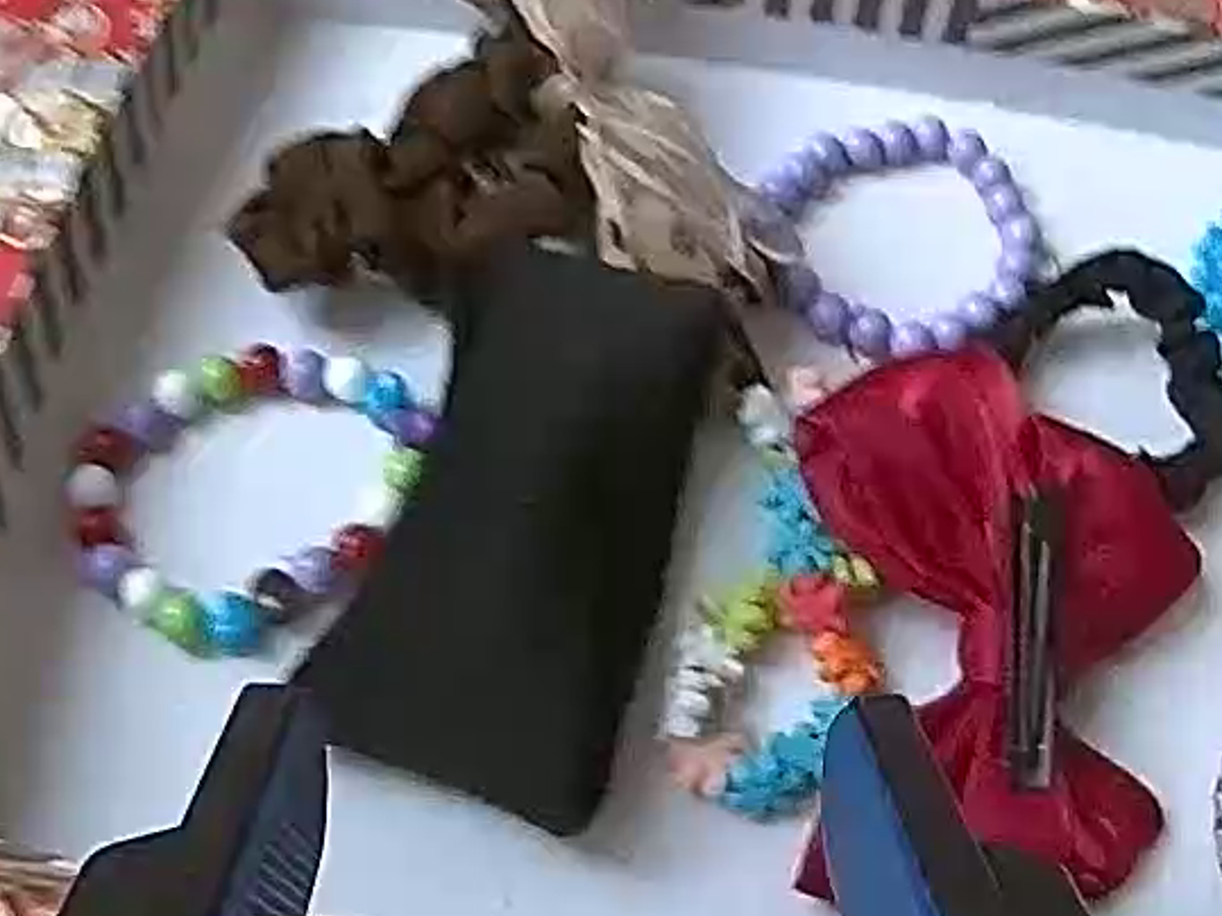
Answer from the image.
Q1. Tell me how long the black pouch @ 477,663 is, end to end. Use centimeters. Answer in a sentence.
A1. Tip to tip, the black pouch @ 477,663 measures about 10.2 centimeters.

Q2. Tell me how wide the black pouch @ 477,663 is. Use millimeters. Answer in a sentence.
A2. A grasp on the black pouch @ 477,663 requires a jaw opening of about 46 millimeters.

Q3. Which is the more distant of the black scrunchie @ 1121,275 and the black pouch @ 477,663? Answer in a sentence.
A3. Depth comparison of the black scrunchie @ 1121,275 and the black pouch @ 477,663: the farther is the black scrunchie.

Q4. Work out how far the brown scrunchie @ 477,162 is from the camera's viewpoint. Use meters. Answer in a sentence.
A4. The brown scrunchie @ 477,162 is at a depth of 0.298 meters.

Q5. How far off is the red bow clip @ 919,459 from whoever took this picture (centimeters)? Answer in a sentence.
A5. Relative to the camera, the red bow clip @ 919,459 sits at a depth of 25.1 centimeters.

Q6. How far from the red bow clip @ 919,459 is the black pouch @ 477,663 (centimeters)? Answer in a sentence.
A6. Taking depth into account, the black pouch @ 477,663 and the red bow clip @ 919,459 are 8.9 centimeters apart.

